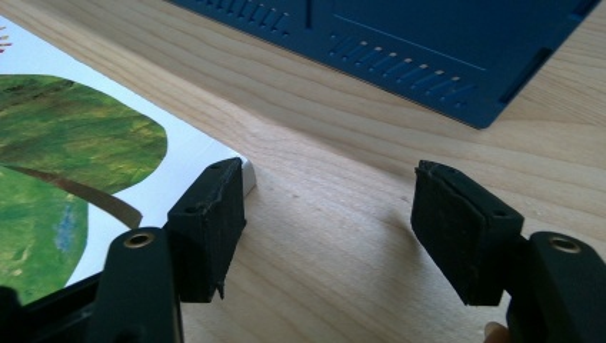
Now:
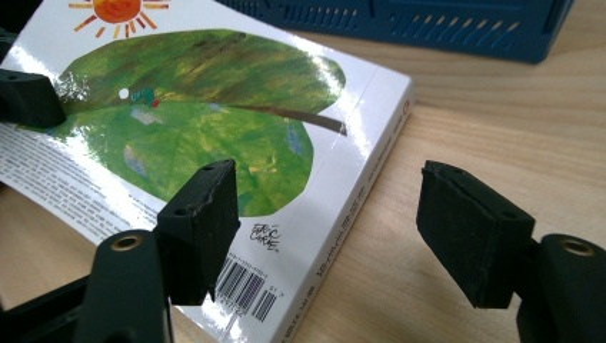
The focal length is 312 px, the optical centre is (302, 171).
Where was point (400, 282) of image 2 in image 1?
out of view
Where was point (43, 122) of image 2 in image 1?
out of view
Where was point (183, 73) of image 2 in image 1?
out of view
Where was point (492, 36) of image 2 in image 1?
[444, 89]
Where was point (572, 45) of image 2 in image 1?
[512, 112]
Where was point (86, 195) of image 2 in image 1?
out of view
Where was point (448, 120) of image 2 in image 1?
[388, 188]
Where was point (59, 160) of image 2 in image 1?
out of view
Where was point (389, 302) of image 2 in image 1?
out of view
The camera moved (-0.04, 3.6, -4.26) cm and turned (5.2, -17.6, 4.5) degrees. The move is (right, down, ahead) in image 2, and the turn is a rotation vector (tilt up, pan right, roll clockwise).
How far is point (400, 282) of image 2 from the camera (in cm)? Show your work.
In image 1: out of view, so can't triangulate
Depth ≈ 11.3 cm
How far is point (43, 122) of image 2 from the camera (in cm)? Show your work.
In image 1: out of view, so can't triangulate
Depth ≈ 13.1 cm
